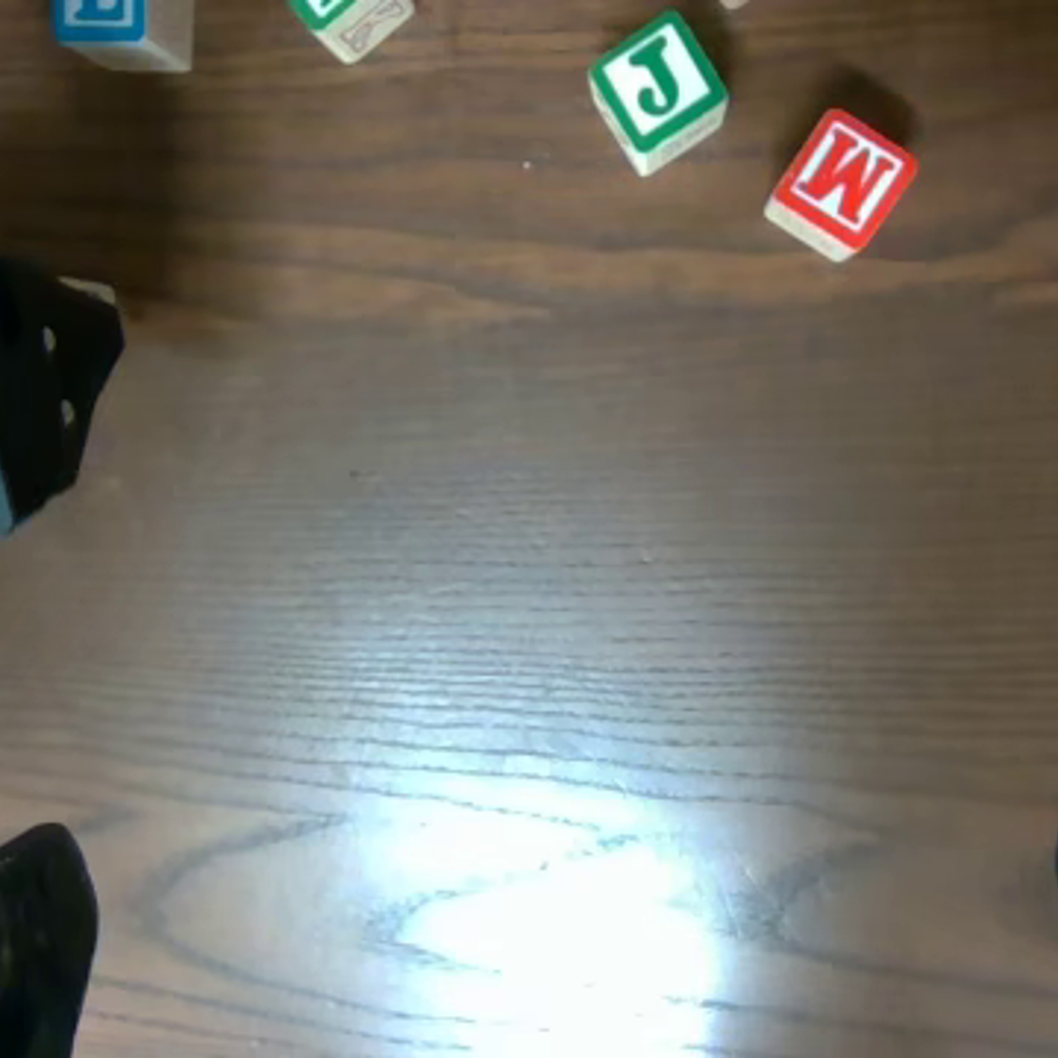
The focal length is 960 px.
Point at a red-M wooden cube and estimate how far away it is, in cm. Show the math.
Pixel: (847, 180)
Edges: (796, 157), (887, 218)
Size in pixels = sqrt((887 - 796)**2 + (218 - 157)**2) = 110 px
Physical size ~ 3.1 cm
Depth = focal length * physical size / size in pixels = 960 * 3.1 / 110 = 27.1 cm
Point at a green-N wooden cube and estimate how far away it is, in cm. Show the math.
Pixel: (656, 86)
Edges: (610, 123), (707, 62)
Size in pixels = sqrt((707 - 610)**2 + (123 - 62)**2) = 115 px
Physical size ~ 3.1 cm
Depth = focal length * physical size / size in pixels = 960 * 3.1 / 115 = 25.9 cm
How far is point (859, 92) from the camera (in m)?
0.291
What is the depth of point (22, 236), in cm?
33.3
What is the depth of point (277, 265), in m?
0.323
